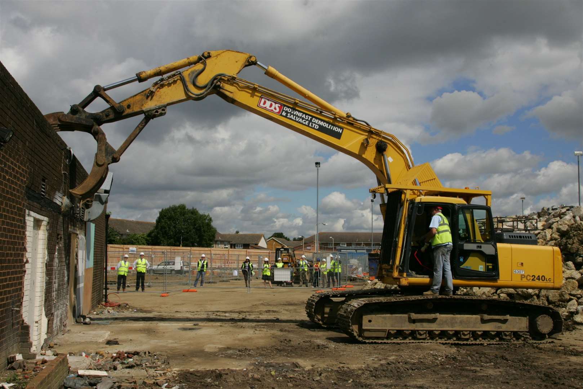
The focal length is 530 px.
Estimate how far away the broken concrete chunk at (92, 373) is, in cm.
666.8
